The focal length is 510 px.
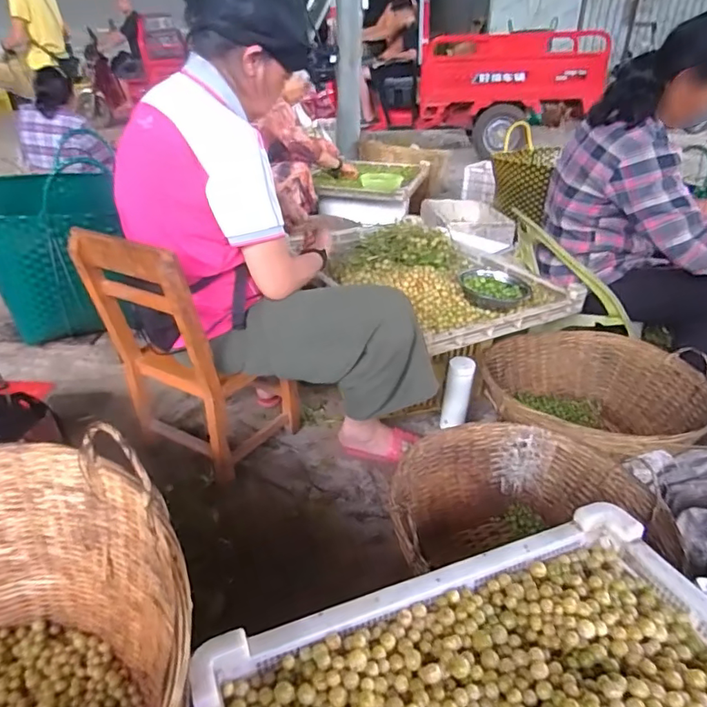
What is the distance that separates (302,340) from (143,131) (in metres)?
0.50

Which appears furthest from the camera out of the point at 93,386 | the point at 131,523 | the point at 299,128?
the point at 299,128

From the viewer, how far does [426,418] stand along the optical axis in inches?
59.25

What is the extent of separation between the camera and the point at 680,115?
1.32 metres

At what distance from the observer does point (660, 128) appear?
4.189 ft

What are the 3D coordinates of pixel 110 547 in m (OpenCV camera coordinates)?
(-0.358, 0.287, 0.743)

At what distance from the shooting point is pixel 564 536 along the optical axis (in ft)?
2.32

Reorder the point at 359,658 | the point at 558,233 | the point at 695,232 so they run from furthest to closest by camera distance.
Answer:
the point at 558,233 → the point at 695,232 → the point at 359,658

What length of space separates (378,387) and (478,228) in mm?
1847

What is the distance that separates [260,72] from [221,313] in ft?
1.56

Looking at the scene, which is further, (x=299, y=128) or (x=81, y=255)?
(x=299, y=128)

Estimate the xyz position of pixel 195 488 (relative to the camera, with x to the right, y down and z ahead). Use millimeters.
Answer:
(-380, 327, 1222)

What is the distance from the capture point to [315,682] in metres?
0.54

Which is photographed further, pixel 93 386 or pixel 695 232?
pixel 93 386

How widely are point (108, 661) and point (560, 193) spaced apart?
148.8 cm

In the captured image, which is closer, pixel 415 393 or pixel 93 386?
pixel 415 393

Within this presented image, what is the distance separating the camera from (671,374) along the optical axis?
1.39 meters

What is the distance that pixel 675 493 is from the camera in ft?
3.81

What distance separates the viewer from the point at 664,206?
1.26 metres

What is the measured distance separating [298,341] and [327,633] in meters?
0.62

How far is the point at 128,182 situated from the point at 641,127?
120.9 cm

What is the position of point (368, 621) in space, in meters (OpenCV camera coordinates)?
(0.018, 0.314, 0.592)

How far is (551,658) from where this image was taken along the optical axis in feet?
1.84
